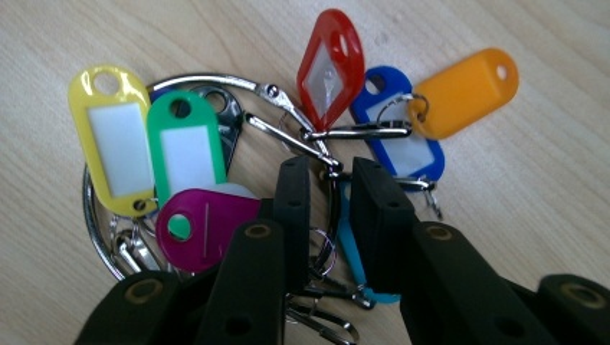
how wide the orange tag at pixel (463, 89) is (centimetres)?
about 2.2cm
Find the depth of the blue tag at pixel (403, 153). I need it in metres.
about 0.114m
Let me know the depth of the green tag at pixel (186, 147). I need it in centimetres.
about 10.0cm
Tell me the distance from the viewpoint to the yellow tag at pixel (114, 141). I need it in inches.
about 3.8in
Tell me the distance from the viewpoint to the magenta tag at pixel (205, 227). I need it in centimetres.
about 9.6cm
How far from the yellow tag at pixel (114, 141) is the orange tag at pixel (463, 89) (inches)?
about 4.7in
